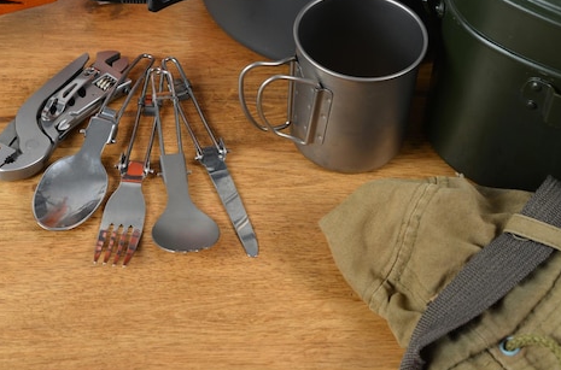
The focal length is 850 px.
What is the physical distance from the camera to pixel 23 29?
0.77 metres

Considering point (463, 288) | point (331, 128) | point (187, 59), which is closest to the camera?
point (463, 288)

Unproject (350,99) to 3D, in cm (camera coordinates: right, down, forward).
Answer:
(5, -6, 61)

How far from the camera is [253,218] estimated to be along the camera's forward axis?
64 cm

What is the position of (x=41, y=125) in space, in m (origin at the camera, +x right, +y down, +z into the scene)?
(-0.19, -0.05, 0.67)

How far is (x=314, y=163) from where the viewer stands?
2.23 feet

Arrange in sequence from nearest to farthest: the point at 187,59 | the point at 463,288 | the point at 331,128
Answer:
the point at 463,288
the point at 331,128
the point at 187,59

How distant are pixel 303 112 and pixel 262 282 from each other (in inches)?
5.3

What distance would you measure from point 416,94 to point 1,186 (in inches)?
14.1

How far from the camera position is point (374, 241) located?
585 millimetres

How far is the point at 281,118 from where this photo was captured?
0.71 meters

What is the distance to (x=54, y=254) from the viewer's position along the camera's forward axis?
0.61 m

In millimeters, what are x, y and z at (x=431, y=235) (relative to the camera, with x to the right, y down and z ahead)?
(101, 34, 567)

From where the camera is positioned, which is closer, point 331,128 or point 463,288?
point 463,288

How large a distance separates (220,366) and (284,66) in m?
0.31

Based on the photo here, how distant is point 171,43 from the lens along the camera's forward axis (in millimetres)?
765

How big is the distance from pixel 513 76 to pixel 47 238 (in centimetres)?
35

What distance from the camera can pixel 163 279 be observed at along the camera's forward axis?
1.96 feet

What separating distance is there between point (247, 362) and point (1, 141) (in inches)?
10.6

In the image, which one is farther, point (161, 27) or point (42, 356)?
point (161, 27)

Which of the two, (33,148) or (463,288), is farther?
(33,148)

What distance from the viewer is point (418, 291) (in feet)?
1.87

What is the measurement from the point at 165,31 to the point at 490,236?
0.37 meters
